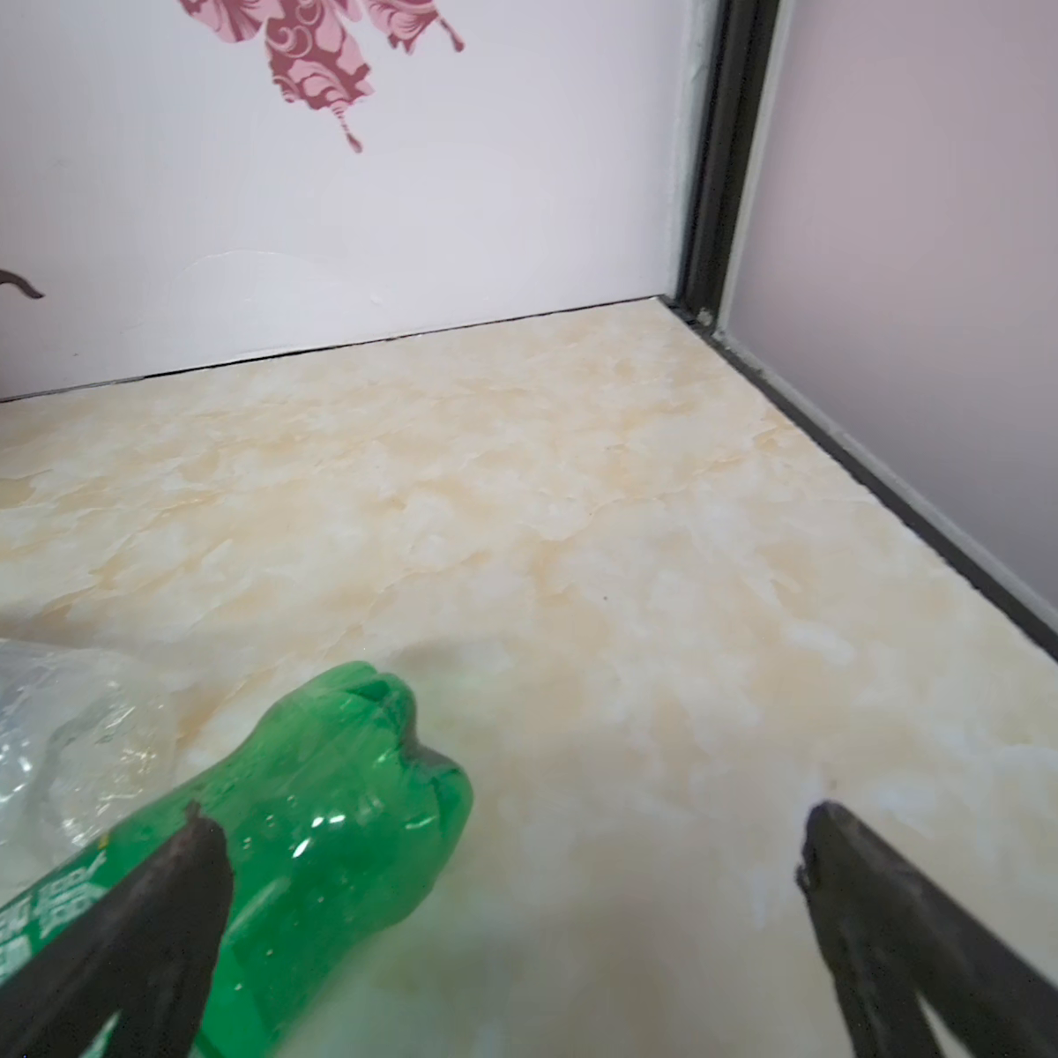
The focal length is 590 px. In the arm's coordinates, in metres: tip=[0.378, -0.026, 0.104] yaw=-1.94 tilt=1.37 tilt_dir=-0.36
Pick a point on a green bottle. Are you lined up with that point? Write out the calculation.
Green bottle: at (324, 805)
Going straight down, the gripper lands at: (527, 1018)
Offset right in the image ~ -0.046 m
Offset up in the image ~ 0.027 m
Image right, in the arm's axes = (cos(yaw), sin(yaw)) = (cos(-1.94), sin(-1.94)) = (-0.361, -0.933)
Image up, in the arm's axes = (-sin(yaw), cos(yaw)) = (0.933, -0.361)
Move = offset right * image right + offset up * image up = -0.046 * (-0.361, -0.933) + 0.027 * (0.933, -0.361) = (0.042, 0.033) m
Target = tip + move = (0.378, -0.026) + (0.042, 0.033) = (0.420, 0.007) m
Length of the move = sqrt(0.042**2 + 0.033**2) = 0.053 m
Lined up (within 0.02 m)? 0.053 >= 0.02, so no
